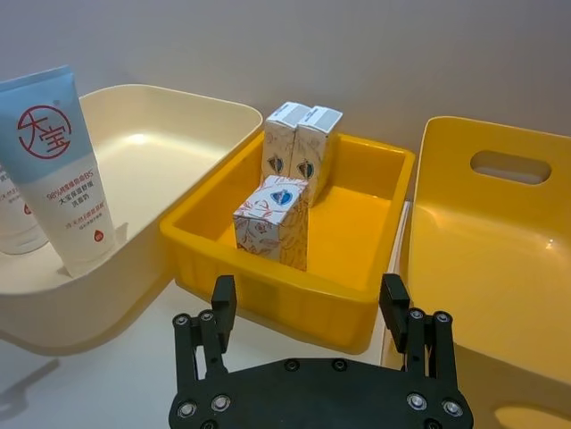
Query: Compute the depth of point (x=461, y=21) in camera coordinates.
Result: 32.8 centimeters
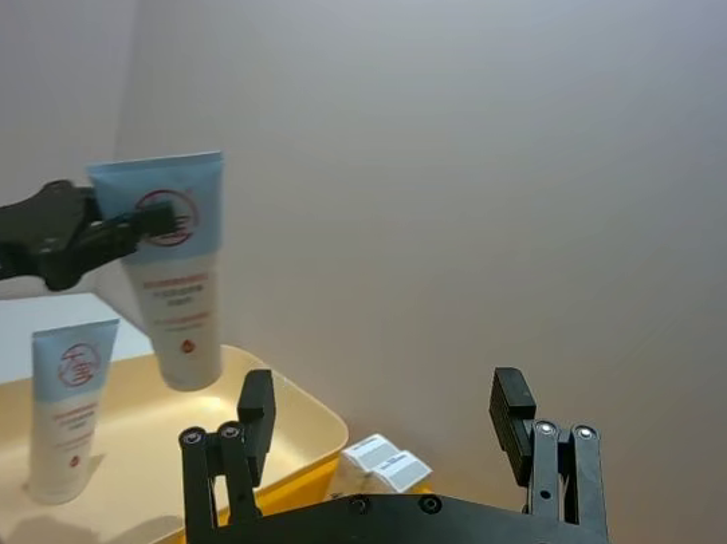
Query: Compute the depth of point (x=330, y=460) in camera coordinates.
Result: 53.7 centimeters
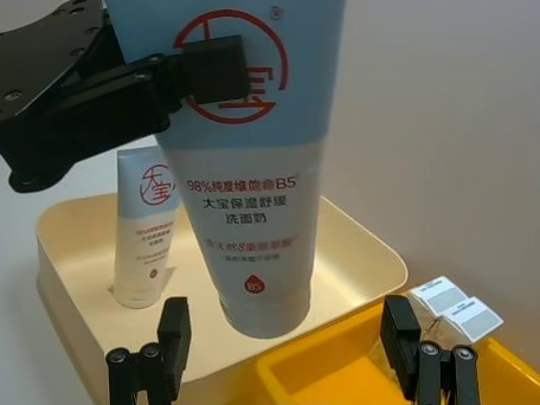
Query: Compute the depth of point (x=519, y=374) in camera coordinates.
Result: 43.2 centimeters
